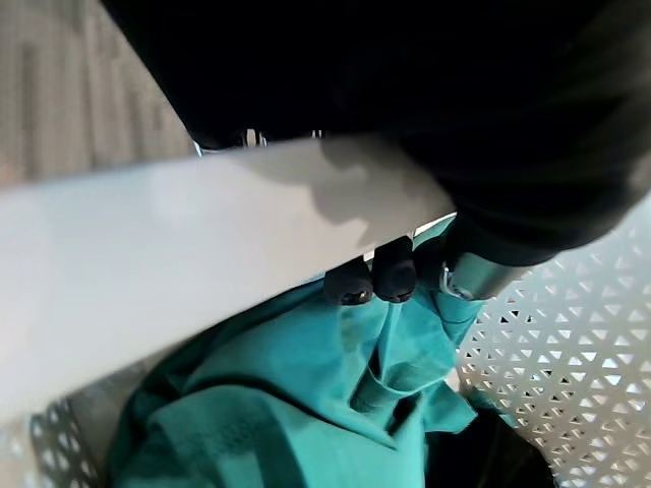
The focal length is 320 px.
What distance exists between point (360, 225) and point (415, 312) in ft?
0.309

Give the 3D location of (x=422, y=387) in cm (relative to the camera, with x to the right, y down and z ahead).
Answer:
(4.4, 6.1, 15.7)

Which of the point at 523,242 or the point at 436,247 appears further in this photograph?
the point at 436,247

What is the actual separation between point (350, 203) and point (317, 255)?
0.56 inches

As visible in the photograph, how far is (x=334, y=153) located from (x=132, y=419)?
0.133m

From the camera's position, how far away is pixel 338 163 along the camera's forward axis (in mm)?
68

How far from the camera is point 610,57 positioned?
4.0 centimetres

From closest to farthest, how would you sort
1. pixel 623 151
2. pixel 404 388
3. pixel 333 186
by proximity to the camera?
pixel 623 151, pixel 333 186, pixel 404 388

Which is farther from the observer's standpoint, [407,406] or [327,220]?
[407,406]

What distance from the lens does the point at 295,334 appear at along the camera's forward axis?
4.82 inches

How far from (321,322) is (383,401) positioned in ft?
0.161

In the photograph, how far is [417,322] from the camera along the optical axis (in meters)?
0.159

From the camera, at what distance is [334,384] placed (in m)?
0.121

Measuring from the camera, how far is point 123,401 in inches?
5.88

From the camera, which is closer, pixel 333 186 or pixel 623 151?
pixel 623 151

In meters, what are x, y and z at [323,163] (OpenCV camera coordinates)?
(-0.002, -0.021, 0.066)

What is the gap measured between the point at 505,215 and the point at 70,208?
0.079m

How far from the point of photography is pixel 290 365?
118 mm

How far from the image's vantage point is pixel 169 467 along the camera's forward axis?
11.0 centimetres

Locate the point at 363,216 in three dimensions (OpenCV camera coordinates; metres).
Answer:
(0.008, -0.012, 0.076)

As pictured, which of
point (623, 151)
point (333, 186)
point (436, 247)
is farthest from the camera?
point (436, 247)

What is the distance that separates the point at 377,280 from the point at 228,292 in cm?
5.4

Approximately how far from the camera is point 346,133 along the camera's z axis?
0.222 feet
